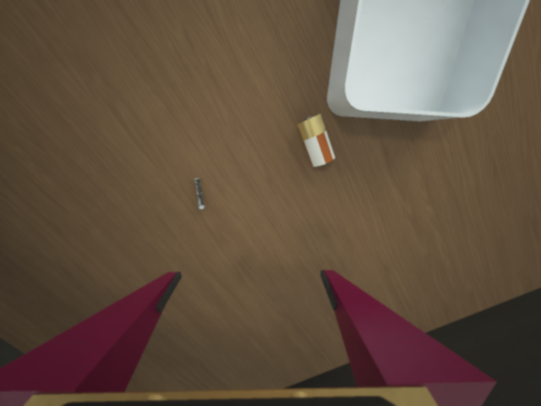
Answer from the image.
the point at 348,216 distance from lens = 26 cm
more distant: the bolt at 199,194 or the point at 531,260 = the point at 531,260
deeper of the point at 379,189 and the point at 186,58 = the point at 379,189
